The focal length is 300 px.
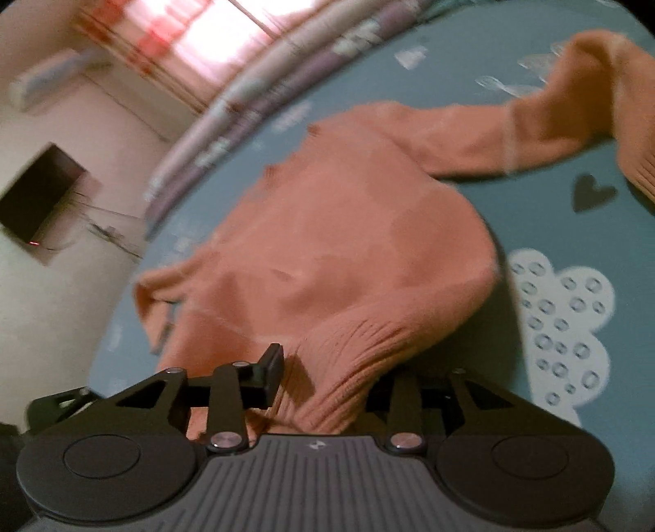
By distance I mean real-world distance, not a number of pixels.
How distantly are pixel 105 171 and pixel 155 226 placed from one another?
102.2cm

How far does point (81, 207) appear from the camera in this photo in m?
1.602

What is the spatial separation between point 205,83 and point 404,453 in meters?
2.849

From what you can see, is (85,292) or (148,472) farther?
(85,292)

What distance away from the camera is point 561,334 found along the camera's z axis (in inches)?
5.41

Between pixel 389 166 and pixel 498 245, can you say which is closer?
pixel 498 245

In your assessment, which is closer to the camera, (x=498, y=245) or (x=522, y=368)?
(x=522, y=368)

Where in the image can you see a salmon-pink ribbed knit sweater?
(340, 246)

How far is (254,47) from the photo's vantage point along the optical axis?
6.007 ft

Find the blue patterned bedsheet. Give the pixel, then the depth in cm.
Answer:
(545,229), 17.3 cm

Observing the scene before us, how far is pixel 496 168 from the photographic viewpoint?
210 millimetres

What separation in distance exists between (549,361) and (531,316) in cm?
3.3

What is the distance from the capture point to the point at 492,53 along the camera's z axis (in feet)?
1.057

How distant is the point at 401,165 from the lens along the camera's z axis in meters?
0.268

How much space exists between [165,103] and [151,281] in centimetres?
253.6

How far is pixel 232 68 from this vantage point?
1.987m

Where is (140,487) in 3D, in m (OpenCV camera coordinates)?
(-0.032, 0.037, 0.039)

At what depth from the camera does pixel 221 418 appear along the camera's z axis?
2.56 inches

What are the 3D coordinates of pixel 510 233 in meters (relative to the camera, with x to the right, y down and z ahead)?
(0.145, -0.037, 0.194)
